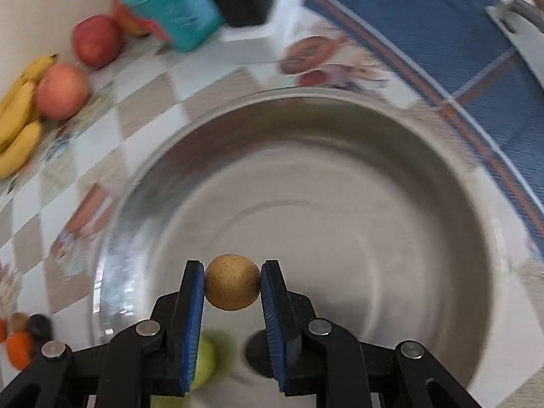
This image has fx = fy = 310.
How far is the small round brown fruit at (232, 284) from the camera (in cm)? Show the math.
Actual size ≈ 2.5 cm
Endpoints: (232, 253), (232, 311)
Size in pixels = 311 - 253 = 58 px
Depth = focal length * actual size / size in pixels = 310 * 2.5 / 58 = 13.4 cm
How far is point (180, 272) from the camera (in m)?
0.202
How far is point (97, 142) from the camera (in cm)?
30.4
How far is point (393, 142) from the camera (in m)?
0.151
